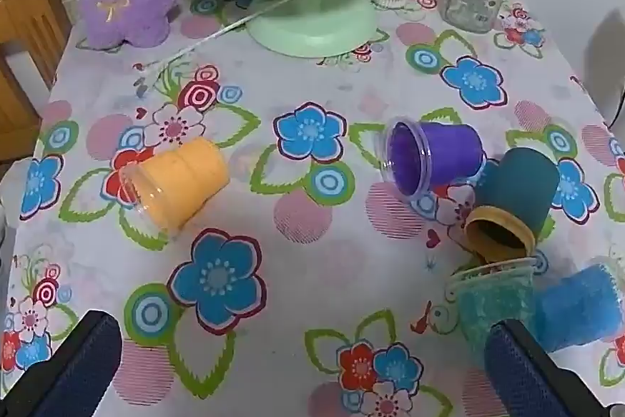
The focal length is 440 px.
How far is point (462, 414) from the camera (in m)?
0.31
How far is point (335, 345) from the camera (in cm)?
34.2
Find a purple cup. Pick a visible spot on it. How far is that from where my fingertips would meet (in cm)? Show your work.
Where the fingertips would meet: at (298, 303), depth ≈ 13.1 cm
Purple cup: at (424, 157), depth ≈ 36.0 cm
Forward = object depth - fingertip depth = 36.0 - 13.1 = 22.9 cm
Right of the fingertips ≈ 10.6 cm
Down from the fingertips ≈ -6.2 cm
Straight-line distance = √(forward² + right² + down²) = √(22.9² + 10.6² + (-6.2)²) = 26.0 cm
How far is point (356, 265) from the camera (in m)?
0.38
